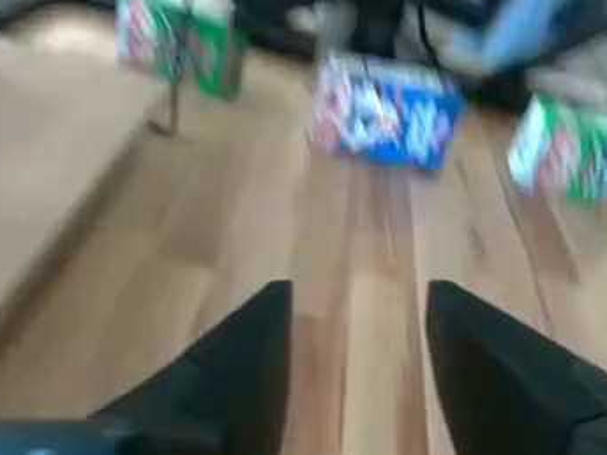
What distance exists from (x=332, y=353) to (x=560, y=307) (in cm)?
17.8

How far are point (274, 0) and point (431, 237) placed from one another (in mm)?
265

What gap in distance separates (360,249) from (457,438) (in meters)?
0.310

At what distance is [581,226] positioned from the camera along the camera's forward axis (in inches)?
19.16

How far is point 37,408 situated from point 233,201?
0.644ft

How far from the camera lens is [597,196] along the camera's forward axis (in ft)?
1.696

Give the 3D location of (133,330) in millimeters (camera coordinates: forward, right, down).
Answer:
(303, -89, 54)

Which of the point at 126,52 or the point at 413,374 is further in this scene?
the point at 126,52

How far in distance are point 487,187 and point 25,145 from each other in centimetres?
37.0

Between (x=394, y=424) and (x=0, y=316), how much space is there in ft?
0.627

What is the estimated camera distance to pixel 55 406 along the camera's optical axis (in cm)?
26.1

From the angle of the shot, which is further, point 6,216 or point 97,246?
point 97,246

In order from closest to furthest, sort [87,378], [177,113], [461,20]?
[461,20]
[87,378]
[177,113]

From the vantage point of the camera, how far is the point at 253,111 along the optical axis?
0.533 meters

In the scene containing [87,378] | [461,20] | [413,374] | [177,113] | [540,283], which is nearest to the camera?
[461,20]

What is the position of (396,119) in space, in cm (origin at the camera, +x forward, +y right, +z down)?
(48.1, 7.9, -9.2)

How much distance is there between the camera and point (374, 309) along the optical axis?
13.95 inches

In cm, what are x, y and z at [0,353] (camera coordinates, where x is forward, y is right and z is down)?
(27.6, -14.4, 6.0)

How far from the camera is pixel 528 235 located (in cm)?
45.9

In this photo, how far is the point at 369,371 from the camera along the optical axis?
315 mm

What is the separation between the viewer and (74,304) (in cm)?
30.9

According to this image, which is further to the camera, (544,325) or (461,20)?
(544,325)

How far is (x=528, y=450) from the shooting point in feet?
0.224
